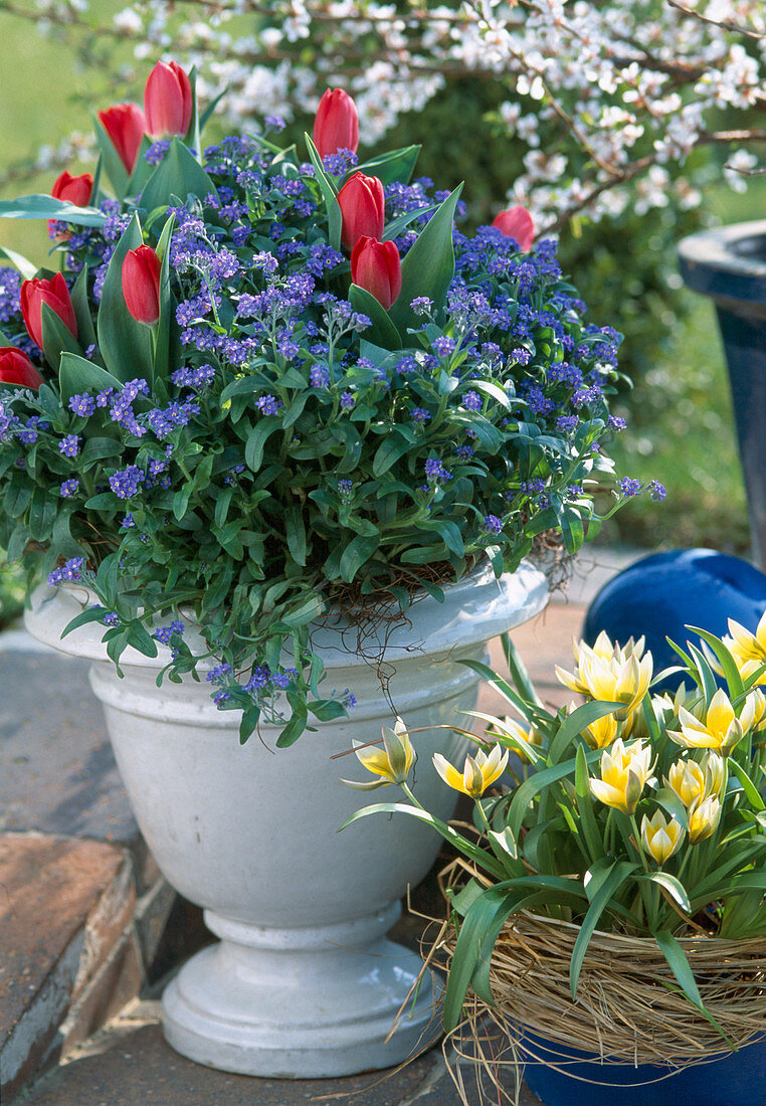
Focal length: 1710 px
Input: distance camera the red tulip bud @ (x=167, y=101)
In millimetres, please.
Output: 1265mm
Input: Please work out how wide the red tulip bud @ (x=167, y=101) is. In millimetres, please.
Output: 34mm
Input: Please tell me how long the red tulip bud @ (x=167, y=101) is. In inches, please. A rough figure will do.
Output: 2in
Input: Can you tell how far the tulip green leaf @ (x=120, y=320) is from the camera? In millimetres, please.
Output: 1128mm
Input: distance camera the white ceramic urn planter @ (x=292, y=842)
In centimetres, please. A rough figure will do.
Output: 121cm
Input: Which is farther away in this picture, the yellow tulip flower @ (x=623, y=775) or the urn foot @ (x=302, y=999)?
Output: The urn foot
